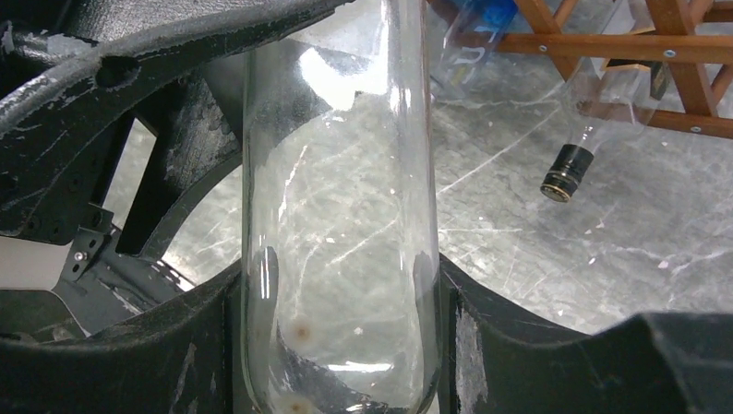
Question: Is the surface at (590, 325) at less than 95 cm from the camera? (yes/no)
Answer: yes

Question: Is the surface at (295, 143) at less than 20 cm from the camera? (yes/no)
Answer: yes

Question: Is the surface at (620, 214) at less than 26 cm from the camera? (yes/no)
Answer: no

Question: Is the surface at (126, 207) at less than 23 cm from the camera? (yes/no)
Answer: no

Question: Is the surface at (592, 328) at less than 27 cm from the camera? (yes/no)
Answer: no

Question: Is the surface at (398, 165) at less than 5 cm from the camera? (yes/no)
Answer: no

